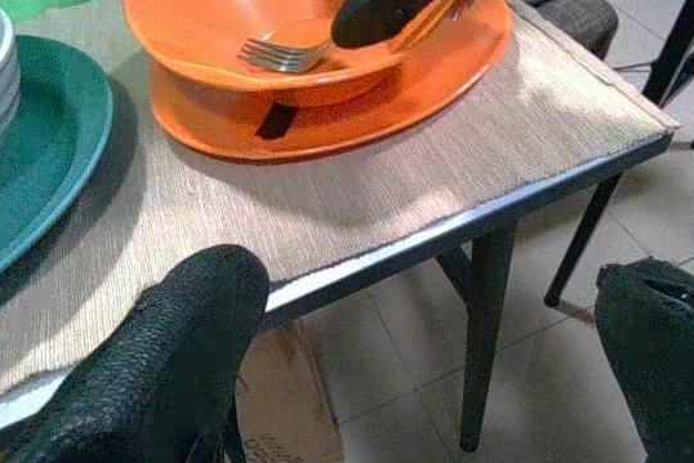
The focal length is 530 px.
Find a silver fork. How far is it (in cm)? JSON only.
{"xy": [279, 58], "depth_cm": 31.3}
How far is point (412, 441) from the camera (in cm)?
79.7
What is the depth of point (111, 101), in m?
0.264
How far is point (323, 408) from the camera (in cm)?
70.4
